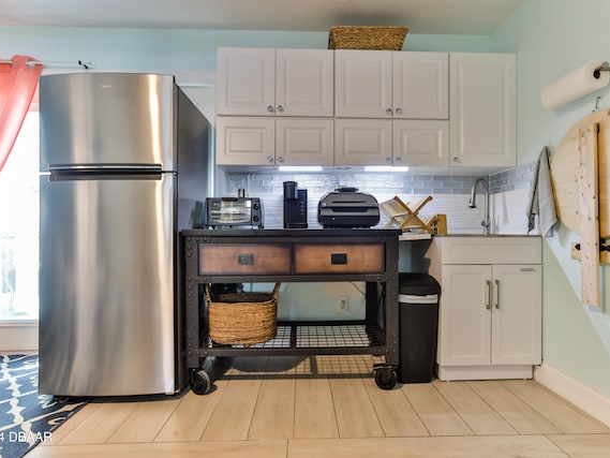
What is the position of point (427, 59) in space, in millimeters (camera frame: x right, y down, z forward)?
(822, -1137, 2223)

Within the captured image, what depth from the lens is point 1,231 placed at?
101 inches

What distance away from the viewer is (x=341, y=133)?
87.3 inches

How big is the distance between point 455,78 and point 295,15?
3.89 ft

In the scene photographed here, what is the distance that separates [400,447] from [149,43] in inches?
119

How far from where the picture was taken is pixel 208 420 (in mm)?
1581

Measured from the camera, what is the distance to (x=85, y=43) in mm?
2522

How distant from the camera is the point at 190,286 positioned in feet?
5.96

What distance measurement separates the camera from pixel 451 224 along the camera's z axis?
2.58m

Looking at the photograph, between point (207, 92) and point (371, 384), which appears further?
point (207, 92)

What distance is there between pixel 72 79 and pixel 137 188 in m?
0.65

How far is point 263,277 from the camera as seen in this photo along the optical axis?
1.83 meters

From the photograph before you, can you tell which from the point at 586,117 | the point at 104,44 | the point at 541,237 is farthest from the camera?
the point at 104,44

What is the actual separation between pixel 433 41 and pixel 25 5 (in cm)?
288

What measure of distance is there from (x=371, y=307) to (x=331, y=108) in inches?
56.4

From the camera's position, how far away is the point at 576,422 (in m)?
1.55

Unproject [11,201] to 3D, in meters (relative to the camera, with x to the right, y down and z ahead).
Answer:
(-2.24, -0.21, 2.57)

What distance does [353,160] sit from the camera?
2.22m

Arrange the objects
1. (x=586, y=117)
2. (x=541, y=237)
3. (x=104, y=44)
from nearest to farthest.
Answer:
(x=586, y=117) < (x=541, y=237) < (x=104, y=44)

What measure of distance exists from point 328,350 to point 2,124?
2.62 m

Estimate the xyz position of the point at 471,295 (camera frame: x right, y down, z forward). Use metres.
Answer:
(0.99, 0.40, 1.97)

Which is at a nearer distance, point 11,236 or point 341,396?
point 341,396

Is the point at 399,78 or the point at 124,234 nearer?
the point at 124,234
